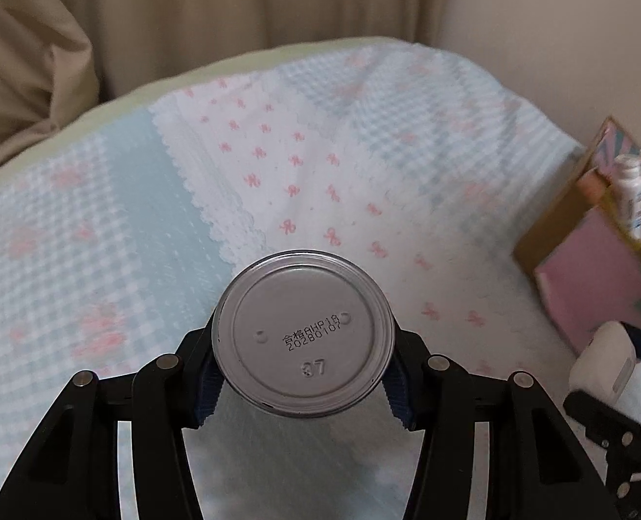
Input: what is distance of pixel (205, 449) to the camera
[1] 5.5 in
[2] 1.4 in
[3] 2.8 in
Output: [1]
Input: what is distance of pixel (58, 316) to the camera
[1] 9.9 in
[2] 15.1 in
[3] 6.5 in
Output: [3]
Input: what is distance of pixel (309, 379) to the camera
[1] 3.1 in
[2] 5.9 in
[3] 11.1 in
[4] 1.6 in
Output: [1]
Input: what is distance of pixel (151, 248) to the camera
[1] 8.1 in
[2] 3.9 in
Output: [1]
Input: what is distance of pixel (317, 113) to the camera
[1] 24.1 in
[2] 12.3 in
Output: [2]
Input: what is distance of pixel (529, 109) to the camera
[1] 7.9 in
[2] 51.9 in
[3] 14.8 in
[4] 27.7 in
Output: [3]
